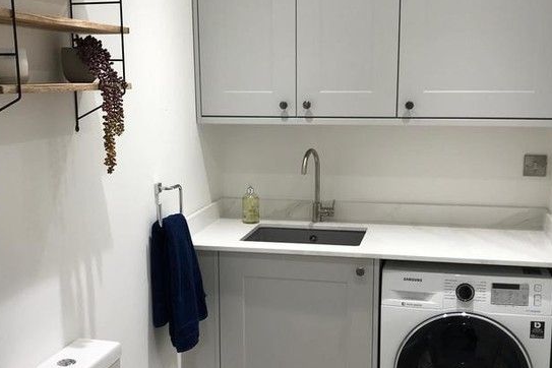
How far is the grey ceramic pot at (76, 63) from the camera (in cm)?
190.1
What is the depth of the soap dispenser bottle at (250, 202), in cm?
330.9
